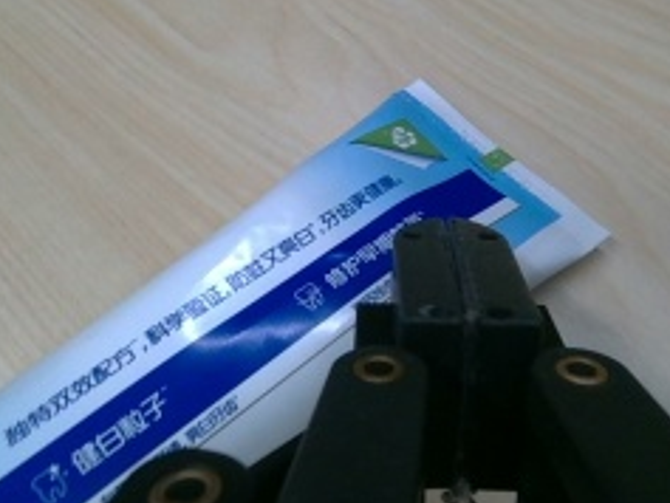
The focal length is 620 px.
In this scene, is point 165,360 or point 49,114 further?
point 49,114

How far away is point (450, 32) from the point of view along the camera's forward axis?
16.3 cm

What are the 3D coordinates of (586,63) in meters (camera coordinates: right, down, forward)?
(0.066, -0.049, 0.153)

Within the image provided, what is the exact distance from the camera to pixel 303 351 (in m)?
0.104

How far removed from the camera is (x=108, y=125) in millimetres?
165

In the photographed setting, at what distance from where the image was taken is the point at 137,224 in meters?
0.151

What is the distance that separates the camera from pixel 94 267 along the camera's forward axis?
0.148 meters

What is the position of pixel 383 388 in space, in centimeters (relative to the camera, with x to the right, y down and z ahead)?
(0.5, 1.5, 6.7)

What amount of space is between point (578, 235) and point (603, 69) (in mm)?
50

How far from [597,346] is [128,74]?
13.9cm

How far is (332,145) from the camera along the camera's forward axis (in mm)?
143

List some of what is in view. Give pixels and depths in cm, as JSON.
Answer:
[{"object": "toothpaste tube", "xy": [196, 354], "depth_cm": 12.4}]

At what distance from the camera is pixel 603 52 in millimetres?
154

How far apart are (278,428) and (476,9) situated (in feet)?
0.413

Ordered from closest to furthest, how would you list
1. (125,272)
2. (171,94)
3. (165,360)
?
(165,360), (125,272), (171,94)

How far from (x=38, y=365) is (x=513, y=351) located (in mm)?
106

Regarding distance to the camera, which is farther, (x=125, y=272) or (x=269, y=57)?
(x=269, y=57)

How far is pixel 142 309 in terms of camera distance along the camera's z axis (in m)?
0.137
